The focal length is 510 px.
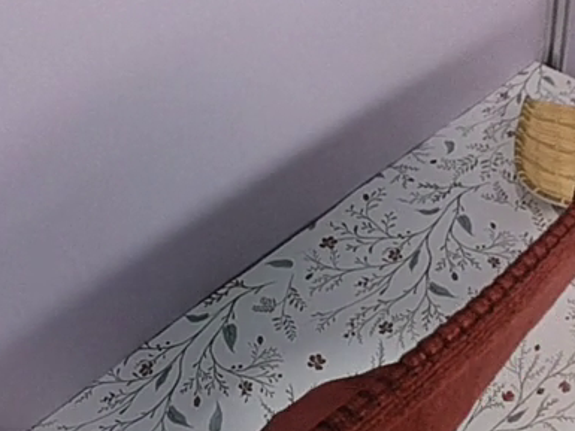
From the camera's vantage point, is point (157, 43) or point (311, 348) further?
point (311, 348)

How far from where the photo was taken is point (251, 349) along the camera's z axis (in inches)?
19.05

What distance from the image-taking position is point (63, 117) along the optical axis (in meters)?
0.345

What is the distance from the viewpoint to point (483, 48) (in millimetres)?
637

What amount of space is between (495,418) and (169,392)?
30.5cm

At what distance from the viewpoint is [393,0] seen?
1.618 feet

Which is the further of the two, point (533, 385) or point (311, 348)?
point (311, 348)

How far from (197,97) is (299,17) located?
0.118 metres

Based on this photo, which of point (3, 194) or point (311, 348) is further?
point (311, 348)

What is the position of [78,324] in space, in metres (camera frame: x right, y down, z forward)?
(-0.196, 0.100, 0.442)

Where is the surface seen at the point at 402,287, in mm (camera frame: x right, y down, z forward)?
(117, 71, 502)

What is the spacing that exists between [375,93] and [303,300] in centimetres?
23.9

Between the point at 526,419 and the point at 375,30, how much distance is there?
40.0 cm

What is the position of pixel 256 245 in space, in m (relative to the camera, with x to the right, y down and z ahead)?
(-0.034, 0.032, 0.547)

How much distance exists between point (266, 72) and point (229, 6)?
7.5 cm

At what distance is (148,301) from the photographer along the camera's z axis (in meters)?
0.487

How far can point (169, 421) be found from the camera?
1.455 ft

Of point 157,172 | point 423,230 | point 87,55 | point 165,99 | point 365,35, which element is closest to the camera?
point 87,55

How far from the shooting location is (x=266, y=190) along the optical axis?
0.518 m

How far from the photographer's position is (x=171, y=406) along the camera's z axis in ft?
1.493

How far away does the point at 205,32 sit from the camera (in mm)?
385

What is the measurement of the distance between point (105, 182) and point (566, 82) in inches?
26.65

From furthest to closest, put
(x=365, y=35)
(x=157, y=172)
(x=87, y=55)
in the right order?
(x=365, y=35), (x=157, y=172), (x=87, y=55)
